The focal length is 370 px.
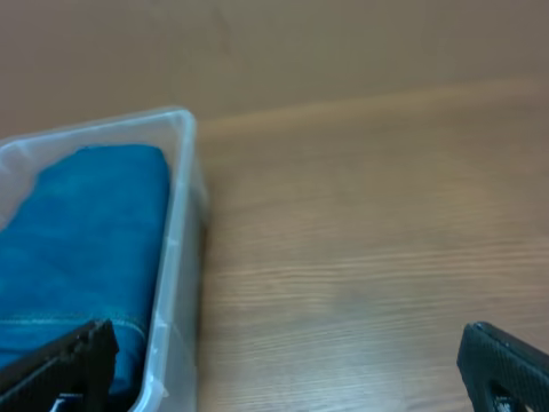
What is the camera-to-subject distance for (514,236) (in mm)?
433

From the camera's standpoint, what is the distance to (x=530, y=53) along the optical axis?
65.2 cm

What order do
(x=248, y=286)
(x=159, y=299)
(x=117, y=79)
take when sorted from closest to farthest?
1. (x=159, y=299)
2. (x=248, y=286)
3. (x=117, y=79)

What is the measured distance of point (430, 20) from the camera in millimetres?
619

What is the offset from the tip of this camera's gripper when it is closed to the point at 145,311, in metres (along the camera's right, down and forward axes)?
(-0.115, 0.058, 0.231)

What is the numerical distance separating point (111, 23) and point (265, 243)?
1.521 feet

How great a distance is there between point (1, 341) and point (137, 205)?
6.73 inches

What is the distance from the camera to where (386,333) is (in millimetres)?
379

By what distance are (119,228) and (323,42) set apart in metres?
0.473

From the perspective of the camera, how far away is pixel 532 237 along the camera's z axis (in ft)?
1.401

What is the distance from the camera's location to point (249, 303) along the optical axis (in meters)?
0.433

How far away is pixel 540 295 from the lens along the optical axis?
1.238ft

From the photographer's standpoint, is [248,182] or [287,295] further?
[248,182]

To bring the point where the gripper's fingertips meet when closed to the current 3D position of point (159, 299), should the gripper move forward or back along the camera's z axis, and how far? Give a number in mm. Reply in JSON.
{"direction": "forward", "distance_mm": 196}

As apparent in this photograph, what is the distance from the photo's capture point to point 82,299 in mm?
322

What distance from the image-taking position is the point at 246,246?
494 mm

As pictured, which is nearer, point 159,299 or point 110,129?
point 159,299

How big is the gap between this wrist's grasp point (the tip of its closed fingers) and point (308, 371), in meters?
0.302

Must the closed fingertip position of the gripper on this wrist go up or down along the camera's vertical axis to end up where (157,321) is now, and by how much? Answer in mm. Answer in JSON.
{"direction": "down", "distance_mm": 50}

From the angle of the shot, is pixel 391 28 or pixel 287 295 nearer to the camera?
pixel 287 295

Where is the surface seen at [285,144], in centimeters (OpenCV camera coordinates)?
(1.9, -10.5, 63.6)

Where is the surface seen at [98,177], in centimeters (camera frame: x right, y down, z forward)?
(-20.7, -3.3, 44.5)

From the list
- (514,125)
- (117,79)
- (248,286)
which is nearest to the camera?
(248,286)

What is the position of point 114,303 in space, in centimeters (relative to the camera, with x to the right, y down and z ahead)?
(-13.4, 8.2, 31.6)

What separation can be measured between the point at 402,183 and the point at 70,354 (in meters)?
0.505

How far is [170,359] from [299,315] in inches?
5.93

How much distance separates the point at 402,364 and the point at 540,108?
1.668 feet
